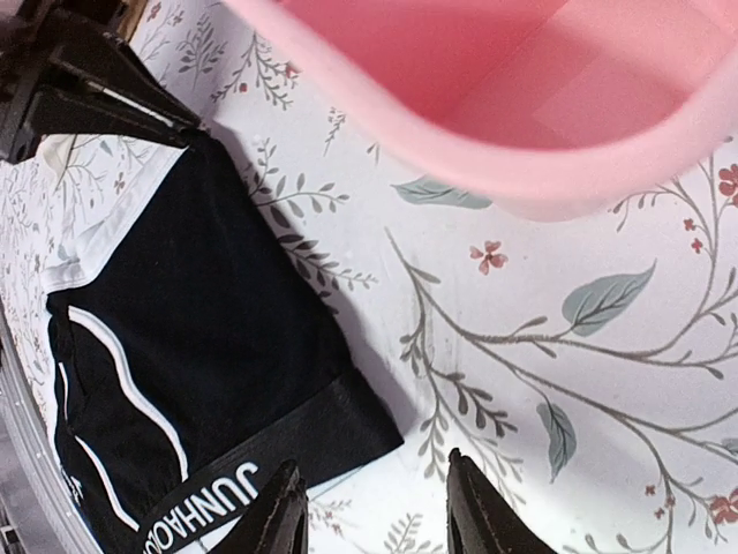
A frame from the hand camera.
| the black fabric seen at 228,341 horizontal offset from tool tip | left: 61 millimetres |
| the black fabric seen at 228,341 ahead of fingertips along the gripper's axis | 69 millimetres |
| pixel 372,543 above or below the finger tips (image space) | below |
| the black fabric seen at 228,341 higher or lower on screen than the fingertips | higher |
